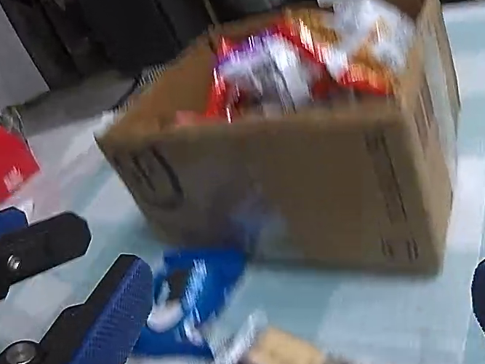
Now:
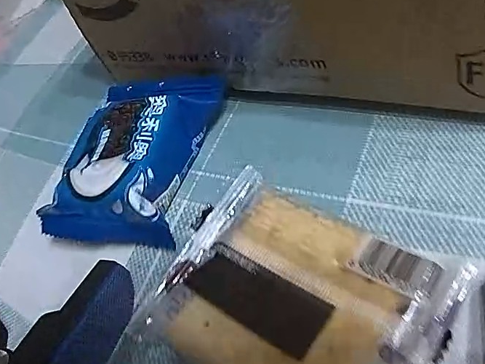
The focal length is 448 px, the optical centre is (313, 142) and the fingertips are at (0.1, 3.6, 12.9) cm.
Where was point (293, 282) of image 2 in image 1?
out of view
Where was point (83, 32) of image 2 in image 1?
[141, 210]
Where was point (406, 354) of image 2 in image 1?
out of view
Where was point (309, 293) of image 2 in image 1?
out of view
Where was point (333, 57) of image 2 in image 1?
[308, 241]
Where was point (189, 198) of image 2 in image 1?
[222, 330]
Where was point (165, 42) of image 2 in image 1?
[202, 225]
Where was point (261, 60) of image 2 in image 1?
[265, 240]
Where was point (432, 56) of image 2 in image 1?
[366, 241]
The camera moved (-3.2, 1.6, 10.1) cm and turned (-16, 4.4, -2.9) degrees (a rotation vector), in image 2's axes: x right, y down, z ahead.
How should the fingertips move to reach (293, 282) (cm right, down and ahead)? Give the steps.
In image 1: out of view, so can't triangulate
Estimated depth ≈ 12.8 cm
Right of the camera = (x - centre x) · depth / focal length = (293 - 313) · 12.8 / 448 = -0.6 cm
Down from the camera = (y - centre y) · depth / focal length = (282 - 142) · 12.8 / 448 = 4.0 cm
From the fingertips = (right, down, depth) - fingertips = (-0.6, 4.0, 12.8) - (0.1, 3.6, 12.9) = (-0.7, 0.4, -0.1) cm
Would closing now pinch that exact spot? yes
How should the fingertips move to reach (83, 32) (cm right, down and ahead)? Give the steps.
In image 1: (141, 210)
Lens distortion: too large to triangulate
Estimated depth ≈ 21.0 cm
Right of the camera ≈ -12.2 cm
Down from the camera ≈ -5.9 cm
From the fingertips = (right, down, depth) - fingertips = (-12.2, -5.9, 21.0) - (0.1, 3.6, 12.9) = (-12.3, -9.5, 8.1) cm
Would closing now pinch that exact spot? no
